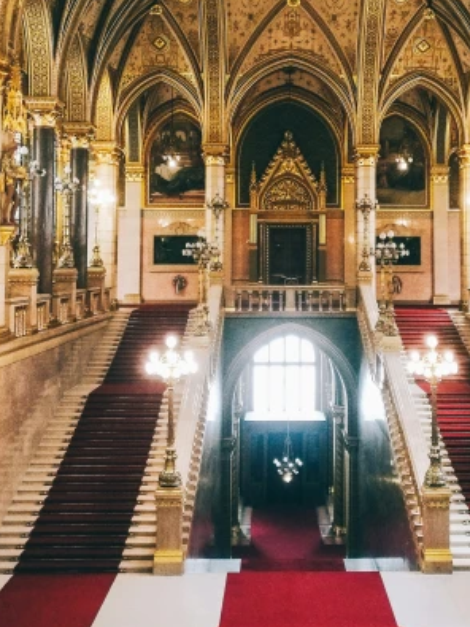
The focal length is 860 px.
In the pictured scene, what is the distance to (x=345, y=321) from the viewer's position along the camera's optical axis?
2239 centimetres

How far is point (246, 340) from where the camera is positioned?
73.0 ft

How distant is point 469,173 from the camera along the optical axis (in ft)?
80.2

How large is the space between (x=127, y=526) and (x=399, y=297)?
16136 mm

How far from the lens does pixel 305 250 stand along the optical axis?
28.3 m

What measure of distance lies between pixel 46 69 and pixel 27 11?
45.3 inches

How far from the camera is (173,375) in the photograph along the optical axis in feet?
44.0

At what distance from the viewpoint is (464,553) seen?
13.5 meters

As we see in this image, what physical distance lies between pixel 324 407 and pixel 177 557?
1693cm

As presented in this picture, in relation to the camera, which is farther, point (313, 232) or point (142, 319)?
point (313, 232)

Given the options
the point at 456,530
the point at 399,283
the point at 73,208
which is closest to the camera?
the point at 456,530

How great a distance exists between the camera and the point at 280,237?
2845 centimetres

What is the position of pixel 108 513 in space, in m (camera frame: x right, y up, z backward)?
(-2.03, -3.23, -14.87)

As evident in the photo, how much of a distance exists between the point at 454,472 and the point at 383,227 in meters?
14.3

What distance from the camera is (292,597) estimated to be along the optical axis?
12.0 meters

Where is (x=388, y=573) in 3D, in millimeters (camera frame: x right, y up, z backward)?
(2265, -3785, -13006)

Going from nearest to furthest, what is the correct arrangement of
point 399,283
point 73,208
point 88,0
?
point 88,0 → point 73,208 → point 399,283

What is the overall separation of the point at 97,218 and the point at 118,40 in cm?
591

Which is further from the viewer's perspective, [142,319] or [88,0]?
[142,319]

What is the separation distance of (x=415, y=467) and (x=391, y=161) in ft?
53.9

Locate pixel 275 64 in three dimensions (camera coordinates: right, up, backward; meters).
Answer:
(1.07, 6.74, -22.73)

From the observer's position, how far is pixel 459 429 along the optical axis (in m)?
16.7

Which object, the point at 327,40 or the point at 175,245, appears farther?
the point at 175,245
